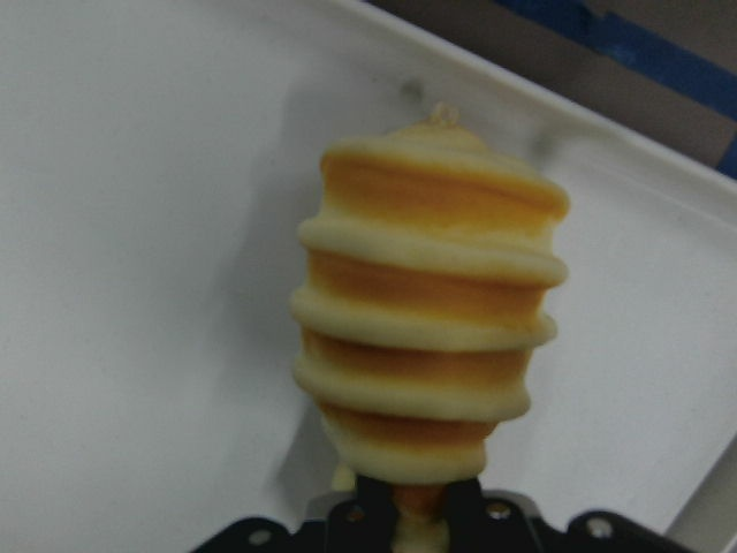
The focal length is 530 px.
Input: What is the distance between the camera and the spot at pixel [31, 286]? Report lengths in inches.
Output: 6.2 in
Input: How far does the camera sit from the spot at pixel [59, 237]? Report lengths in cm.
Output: 15.3 cm
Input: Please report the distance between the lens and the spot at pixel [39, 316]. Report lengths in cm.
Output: 16.0 cm
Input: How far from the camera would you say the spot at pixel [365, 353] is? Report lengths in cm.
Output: 11.5 cm
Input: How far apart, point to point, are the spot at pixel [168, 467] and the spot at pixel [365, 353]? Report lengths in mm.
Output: 99 mm
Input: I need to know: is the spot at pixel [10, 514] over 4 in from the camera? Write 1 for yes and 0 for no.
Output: 1
